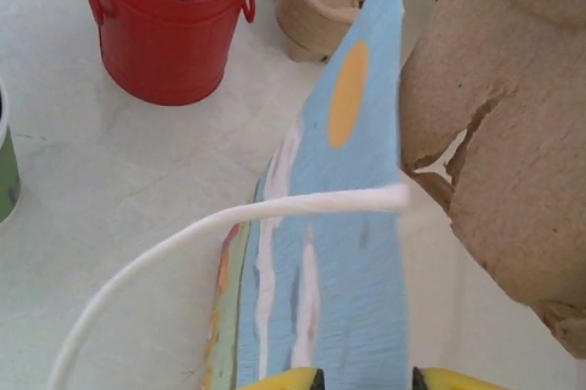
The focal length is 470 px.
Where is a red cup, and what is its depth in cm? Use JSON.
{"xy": [164, 46], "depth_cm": 30.0}
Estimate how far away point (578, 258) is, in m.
0.081
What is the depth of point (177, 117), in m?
0.362
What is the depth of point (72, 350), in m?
0.281
